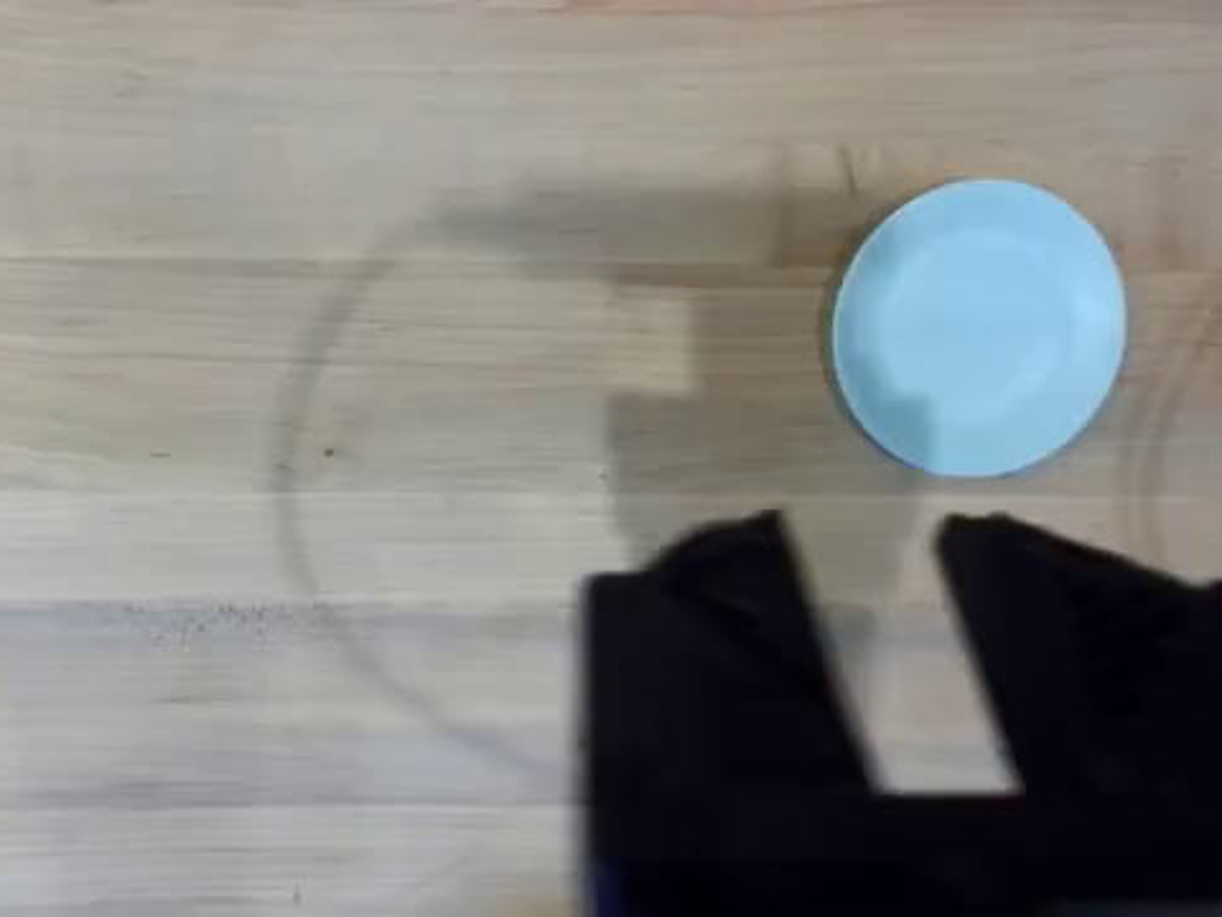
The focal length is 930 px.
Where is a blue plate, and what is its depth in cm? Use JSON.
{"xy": [981, 324], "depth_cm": 36.4}
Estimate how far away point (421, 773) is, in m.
0.399
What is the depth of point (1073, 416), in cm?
36.8
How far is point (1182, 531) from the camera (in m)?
0.385
